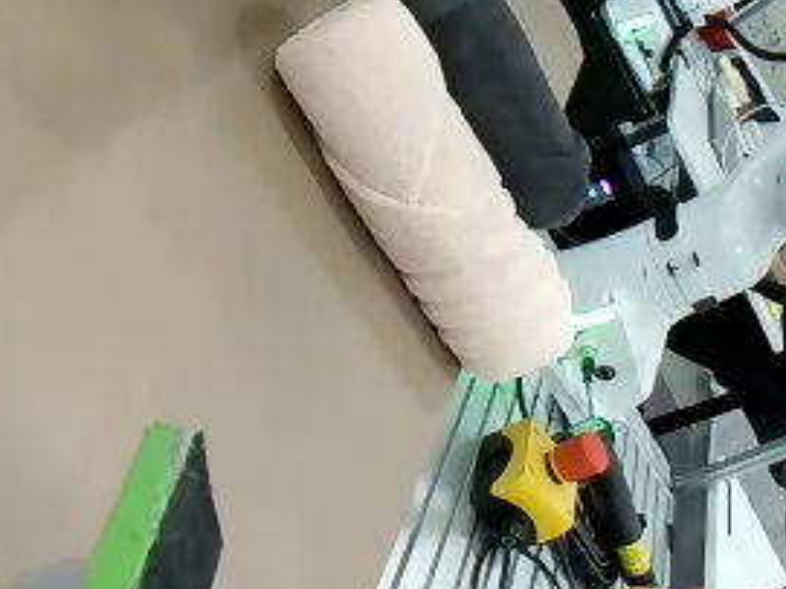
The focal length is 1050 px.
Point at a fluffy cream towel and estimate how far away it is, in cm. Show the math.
Pixel: (410, 163)
Opposite edges: (327, 16), (533, 370)
Size in pixels = √((533 - 327)² + (370 - 16)²) = 410 px
True size ≈ 21.4 cm
Distance from the camera = focal length × true size / size in pixels = 1050 × 21.4 / 410 = 54.8 cm
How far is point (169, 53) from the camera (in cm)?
45.2
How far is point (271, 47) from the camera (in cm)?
53.9
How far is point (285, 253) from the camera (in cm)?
47.3
